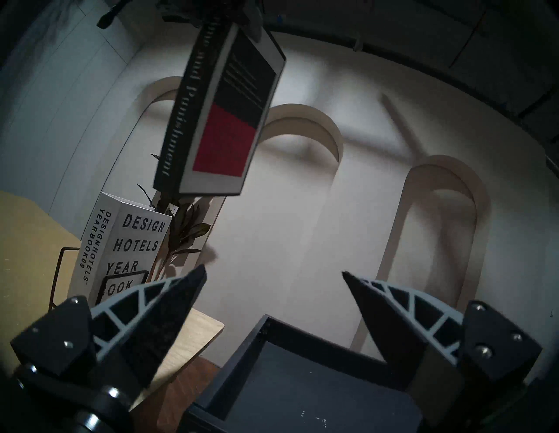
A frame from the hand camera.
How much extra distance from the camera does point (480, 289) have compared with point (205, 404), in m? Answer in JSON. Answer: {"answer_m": 1.12}
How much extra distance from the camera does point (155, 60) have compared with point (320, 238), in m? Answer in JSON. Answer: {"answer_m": 0.48}
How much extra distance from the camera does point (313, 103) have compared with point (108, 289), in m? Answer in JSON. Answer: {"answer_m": 1.37}
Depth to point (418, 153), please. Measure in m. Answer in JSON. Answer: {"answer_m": 1.52}
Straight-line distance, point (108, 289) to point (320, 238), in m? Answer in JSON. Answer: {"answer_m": 1.30}
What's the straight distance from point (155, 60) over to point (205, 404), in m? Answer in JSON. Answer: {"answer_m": 2.86}
